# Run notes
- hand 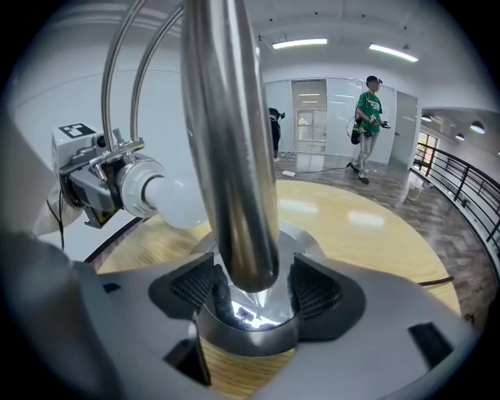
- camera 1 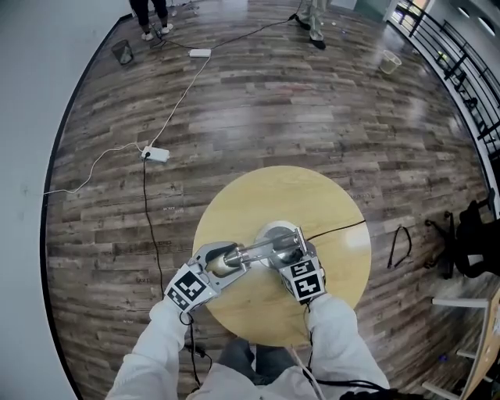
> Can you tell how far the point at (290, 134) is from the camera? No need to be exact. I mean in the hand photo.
367 cm, roughly.
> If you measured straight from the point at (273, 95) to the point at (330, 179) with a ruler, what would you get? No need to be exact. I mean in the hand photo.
About 349 cm apart.
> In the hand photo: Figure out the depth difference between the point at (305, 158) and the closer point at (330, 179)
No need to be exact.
128 cm behind.
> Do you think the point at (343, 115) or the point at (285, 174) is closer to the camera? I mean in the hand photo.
The point at (285, 174) is closest.
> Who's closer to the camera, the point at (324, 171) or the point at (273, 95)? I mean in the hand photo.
Closer: the point at (324, 171)
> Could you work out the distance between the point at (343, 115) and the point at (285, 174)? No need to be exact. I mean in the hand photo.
Estimated: 290 cm.
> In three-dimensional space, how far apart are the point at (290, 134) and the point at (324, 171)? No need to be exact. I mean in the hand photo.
Somewhere around 224 cm.
